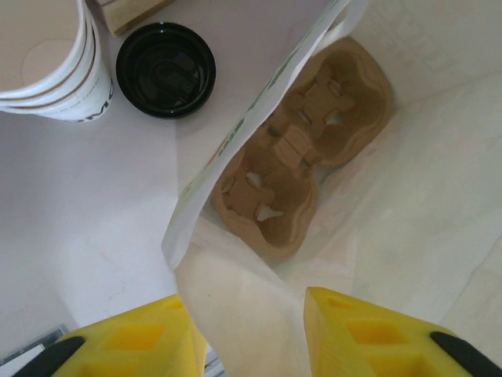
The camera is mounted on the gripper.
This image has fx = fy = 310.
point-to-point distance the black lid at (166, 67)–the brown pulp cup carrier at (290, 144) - 14 cm
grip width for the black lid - 9 cm
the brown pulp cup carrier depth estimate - 28 cm
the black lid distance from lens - 30 cm
